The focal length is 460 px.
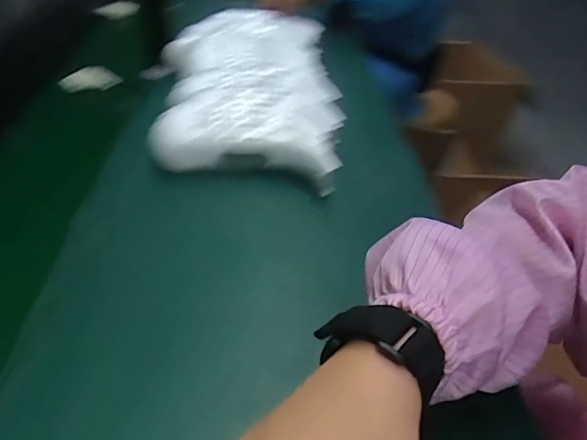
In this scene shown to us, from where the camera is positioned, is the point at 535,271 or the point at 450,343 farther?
the point at 535,271

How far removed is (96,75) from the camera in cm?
69.2

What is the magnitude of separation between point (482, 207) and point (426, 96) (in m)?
1.246

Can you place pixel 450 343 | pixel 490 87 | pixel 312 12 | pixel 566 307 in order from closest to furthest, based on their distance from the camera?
pixel 450 343 < pixel 566 307 < pixel 312 12 < pixel 490 87

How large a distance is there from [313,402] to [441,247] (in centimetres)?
10.8

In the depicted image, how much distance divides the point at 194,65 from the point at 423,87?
3.214 ft

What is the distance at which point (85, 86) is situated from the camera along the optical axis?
0.676m

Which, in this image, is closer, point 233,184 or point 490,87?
point 233,184

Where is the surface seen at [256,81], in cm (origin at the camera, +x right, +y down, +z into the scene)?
(-5.1, -19.0, 63.2)

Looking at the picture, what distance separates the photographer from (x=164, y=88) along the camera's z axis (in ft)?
2.138

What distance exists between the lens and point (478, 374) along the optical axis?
9.23 inches

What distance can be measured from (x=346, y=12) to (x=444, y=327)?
35.68 inches

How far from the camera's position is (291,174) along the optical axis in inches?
21.28

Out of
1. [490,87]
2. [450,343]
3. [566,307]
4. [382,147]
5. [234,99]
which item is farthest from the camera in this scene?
[490,87]

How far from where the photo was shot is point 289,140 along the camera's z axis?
1.789 ft

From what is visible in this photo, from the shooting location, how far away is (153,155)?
53.3cm

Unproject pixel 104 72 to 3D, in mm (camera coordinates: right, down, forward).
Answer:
(-290, -227, 700)

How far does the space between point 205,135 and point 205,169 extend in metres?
0.040

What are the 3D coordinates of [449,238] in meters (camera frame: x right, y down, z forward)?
(0.085, 0.010, 0.254)

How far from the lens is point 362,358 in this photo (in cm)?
21.1

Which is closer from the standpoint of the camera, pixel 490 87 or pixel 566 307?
pixel 566 307

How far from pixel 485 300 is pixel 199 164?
38.3cm

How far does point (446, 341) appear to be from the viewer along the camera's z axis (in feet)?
0.717
